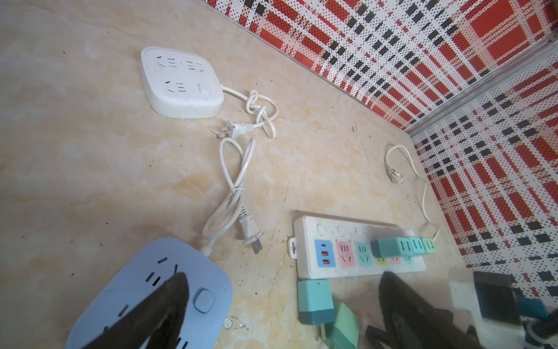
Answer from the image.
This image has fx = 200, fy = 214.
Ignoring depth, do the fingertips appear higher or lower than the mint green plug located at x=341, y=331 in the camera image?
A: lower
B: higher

B

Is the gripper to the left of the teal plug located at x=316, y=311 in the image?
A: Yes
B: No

A

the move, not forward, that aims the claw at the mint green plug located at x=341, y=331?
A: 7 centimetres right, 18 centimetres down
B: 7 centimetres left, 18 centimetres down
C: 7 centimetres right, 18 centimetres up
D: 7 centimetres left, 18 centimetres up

A

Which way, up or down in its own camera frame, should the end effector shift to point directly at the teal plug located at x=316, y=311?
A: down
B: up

A

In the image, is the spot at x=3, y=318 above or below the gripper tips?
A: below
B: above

A

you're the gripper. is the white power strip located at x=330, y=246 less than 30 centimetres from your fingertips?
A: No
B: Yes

B

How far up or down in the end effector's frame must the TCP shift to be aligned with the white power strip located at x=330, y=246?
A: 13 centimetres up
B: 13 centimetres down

B

